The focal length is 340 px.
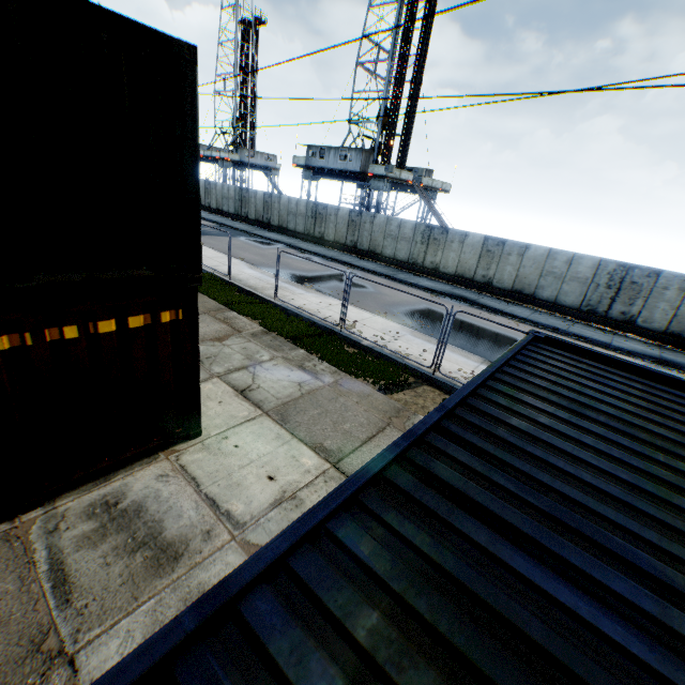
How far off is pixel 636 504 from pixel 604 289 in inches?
774

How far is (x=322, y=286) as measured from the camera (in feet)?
60.8

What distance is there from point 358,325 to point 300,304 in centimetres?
291

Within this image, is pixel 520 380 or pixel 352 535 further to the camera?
pixel 520 380

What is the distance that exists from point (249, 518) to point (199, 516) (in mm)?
732

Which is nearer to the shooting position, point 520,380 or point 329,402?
point 520,380

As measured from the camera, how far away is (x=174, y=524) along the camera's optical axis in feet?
16.1

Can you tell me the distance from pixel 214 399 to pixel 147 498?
107 inches

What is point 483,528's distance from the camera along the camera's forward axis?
2.14 metres

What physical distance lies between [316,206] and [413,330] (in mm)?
19941

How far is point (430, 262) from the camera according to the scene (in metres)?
23.8

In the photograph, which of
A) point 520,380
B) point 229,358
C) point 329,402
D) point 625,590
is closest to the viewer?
point 625,590

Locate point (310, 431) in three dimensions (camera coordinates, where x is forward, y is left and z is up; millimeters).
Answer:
(7180, 662, -1873)

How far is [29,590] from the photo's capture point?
155 inches

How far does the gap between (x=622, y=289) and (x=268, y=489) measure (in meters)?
20.1

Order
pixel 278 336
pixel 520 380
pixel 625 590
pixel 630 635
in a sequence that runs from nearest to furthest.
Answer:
pixel 630 635 → pixel 625 590 → pixel 520 380 → pixel 278 336

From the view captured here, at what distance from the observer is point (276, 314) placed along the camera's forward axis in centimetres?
1315

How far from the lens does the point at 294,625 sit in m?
1.52

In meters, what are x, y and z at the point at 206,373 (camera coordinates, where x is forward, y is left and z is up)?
(8.66, 3.45, -0.77)

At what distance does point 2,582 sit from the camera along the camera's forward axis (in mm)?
3969

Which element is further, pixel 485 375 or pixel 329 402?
pixel 329 402

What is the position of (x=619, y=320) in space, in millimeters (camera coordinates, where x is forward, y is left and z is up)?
(17812, -14389, 1141)

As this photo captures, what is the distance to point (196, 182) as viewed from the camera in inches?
188
